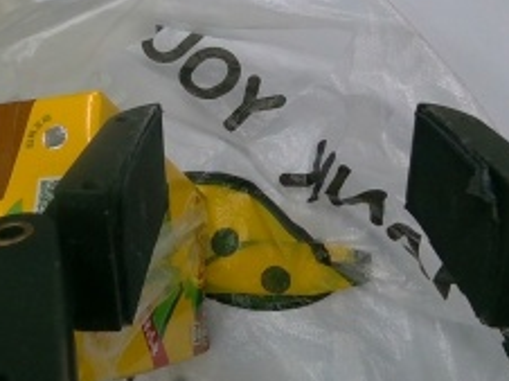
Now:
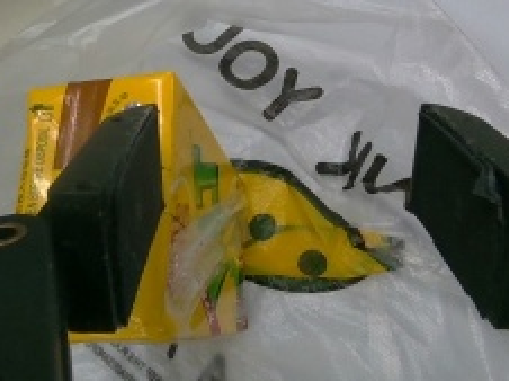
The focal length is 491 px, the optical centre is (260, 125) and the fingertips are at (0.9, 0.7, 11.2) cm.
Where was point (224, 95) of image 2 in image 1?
[184, 105]
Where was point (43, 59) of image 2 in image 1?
out of view
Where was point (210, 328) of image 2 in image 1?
[153, 360]
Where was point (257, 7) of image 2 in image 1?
[212, 15]
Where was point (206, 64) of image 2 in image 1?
[165, 73]
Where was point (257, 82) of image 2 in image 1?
[218, 91]
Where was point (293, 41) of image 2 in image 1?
[256, 48]
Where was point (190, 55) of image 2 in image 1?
[149, 64]
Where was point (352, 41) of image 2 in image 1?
[316, 47]
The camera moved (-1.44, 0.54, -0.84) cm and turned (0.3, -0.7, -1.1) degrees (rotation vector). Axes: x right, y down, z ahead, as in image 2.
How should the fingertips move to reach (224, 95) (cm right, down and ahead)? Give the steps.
Same point in image 1: (184, 105)
Lens distortion: small
With the camera's turn undone = (184, 105) rotated by (-0.3, 0.7, 1.1) degrees = (191, 106)
Disparity in x = 191 − 224 = -33 px
Pixels from centre = 191 − 260 = -69 px
Depth = (focal length × move right − pixels from centre × move ahead) ÷ disparity = (491 × (-1.44) − (-69) × (-0.84)) ÷ (-33) = (-707.04 − 57.96) ÷ (-33) = -765 ÷ (-33) = 23.2 cm
Right of the camera = (x − centre x) × depth ÷ focal length = (224 − 260) × 23.2 ÷ 491 = -1.7 cm
Down from the camera = (y − centre y) × depth ÷ focal length = (95 − 125) × 23.2 ÷ 491 = -1.4 cm
From the fingertips = (right, down, depth) − fingertips = (-1.7, -1.4, 23.2) − (0.9, 0.7, 11.2) = (-2.6, -2.1, 12.0) cm
Between the fingers? no
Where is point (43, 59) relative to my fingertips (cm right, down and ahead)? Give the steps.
Same point in image 1: out of view, so can't triangulate
Depth ≈ 17.1 cm
Right of the camera = (x − centre x) × depth ÷ focal length = (43 − 260) × 17.1 ÷ 491 = -7.6 cm
Down from the camera = (y − centre y) × depth ÷ focal length = (59 − 125) × 17.1 ÷ 491 = -2.3 cm
From the fingertips = (right, down, depth) − fingertips = (-7.6, -2.3, 17.1) − (0.9, 0.7, 11.2) = (-8.5, -3.0, 5.9) cm
Between the fingers? no
